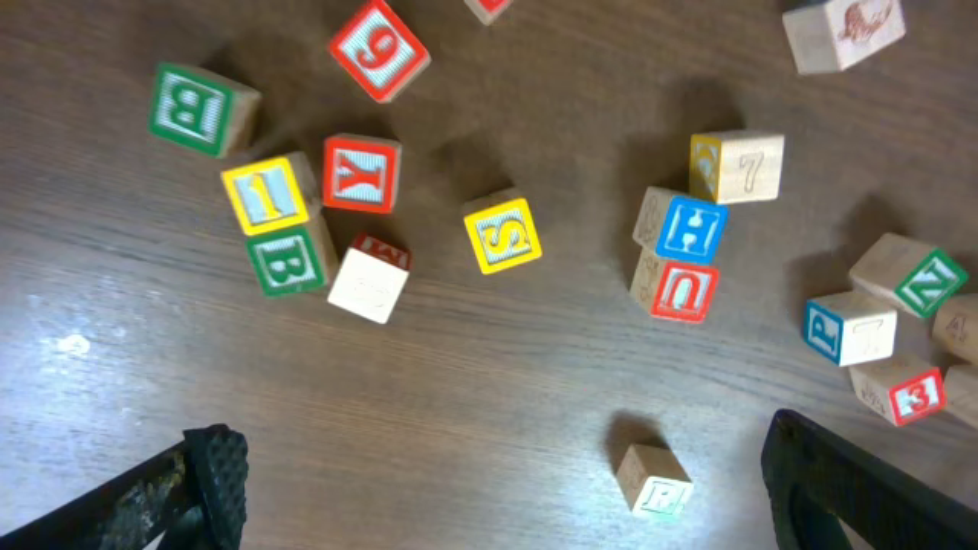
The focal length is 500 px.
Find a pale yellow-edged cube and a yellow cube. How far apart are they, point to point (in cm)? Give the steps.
Pale yellow-edged cube: pixel (735, 158), depth: about 23.0 cm
Yellow cube: pixel (500, 228), depth: about 23.3 cm
Offset in the image plane: about 11.4 cm
Depth offset = 23.3 - 23.0 = 0.3 cm
Distance = sqrt(offset in the image plane^2 + depth offset^2) = sqrt(11.4^2 + 0.3^2) = 11.4 cm
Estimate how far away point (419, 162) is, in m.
0.250
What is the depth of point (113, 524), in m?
0.063
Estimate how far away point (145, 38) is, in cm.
22.3
